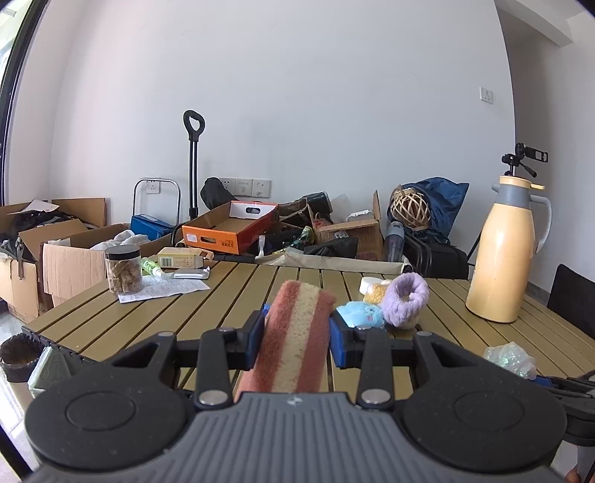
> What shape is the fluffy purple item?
A ring with a hole
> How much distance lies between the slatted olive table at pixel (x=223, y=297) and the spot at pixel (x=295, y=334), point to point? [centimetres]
46.9 centimetres.
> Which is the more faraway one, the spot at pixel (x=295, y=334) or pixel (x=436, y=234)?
Pixel (x=436, y=234).
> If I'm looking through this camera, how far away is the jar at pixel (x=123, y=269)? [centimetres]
50.9 centimetres.
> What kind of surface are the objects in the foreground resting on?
They are on a tabletop made of parallel brownish slats with gaps between them.
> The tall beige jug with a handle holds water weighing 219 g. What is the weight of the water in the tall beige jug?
219 g
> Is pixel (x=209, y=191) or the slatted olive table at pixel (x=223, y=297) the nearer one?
The slatted olive table at pixel (x=223, y=297).
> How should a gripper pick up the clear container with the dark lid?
Grip it gently around its sides and keep it upright so the contents don't spill.
